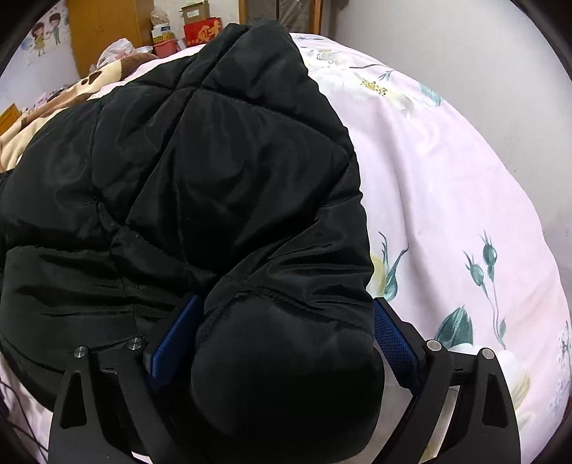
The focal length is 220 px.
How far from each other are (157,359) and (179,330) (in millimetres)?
21

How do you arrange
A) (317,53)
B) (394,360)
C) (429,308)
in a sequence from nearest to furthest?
(394,360)
(429,308)
(317,53)

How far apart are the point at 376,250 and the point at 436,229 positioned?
5.9 cm

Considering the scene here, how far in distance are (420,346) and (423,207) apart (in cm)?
12.7

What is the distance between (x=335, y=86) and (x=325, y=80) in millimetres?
34

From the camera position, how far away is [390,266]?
0.448 ft

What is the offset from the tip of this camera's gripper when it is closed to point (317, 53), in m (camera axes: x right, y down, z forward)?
(0.075, -0.476, 0.241)

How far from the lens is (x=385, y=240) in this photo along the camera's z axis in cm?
14.6

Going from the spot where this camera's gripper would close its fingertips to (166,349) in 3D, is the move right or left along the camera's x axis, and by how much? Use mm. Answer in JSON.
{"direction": "left", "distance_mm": 46}

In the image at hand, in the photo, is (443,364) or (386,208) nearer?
(443,364)

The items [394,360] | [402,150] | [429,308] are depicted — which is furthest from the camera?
[402,150]

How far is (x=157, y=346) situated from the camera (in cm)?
6.5

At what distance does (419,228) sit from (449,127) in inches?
7.13

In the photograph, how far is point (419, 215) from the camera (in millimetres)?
152

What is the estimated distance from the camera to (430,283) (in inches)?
4.96

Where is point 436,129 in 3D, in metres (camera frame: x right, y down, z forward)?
(0.184, -0.135, 0.193)

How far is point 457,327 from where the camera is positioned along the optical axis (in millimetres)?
108

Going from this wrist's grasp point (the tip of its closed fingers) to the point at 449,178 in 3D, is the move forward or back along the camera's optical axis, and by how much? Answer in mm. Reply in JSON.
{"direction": "forward", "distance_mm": 35}

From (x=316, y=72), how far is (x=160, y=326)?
1.332 ft

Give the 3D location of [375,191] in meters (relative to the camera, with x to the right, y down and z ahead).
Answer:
(0.075, -0.040, 0.167)

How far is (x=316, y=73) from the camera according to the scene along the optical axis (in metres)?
0.292

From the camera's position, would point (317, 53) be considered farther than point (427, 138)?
Yes

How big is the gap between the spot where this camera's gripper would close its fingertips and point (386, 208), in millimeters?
103

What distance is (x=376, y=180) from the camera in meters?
0.171

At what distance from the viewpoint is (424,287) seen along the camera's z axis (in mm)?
125

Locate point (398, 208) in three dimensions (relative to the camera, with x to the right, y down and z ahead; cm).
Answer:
(9.0, -2.5, 15.6)
